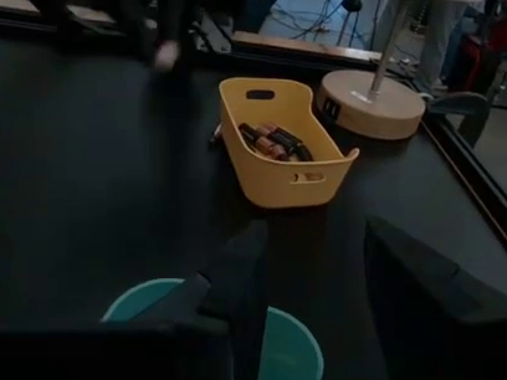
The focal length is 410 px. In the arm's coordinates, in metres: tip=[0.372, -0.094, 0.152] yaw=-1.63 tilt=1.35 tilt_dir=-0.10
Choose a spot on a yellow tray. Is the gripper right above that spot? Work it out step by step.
Yellow tray: at (285, 144)
Where the gripper would land: below the image
Gap right in the image ≈ 0.029 m
Gap up in the image ≈ 0.275 m
Image right, in the arm's axes = (cos(yaw), sin(yaw)) = (cos(-1.63), sin(-1.63)) = (-0.059, -0.998)
Image up, in the arm's axes = (-sin(yaw), cos(yaw)) = (0.998, -0.059)
Move = gap right × image right + gap up × image up = 0.029 × (-0.059, -0.998) + 0.275 × (0.998, -0.059) = (0.273, -0.045) m
Target = tip + move = (0.372, -0.094) + (0.273, -0.045) = (0.645, -0.139) m
Length of the move = √(0.273² + (-0.045)²) = 0.277 m
Lined up (within 0.02 m)? 0.277 ≥ 0.02, so no
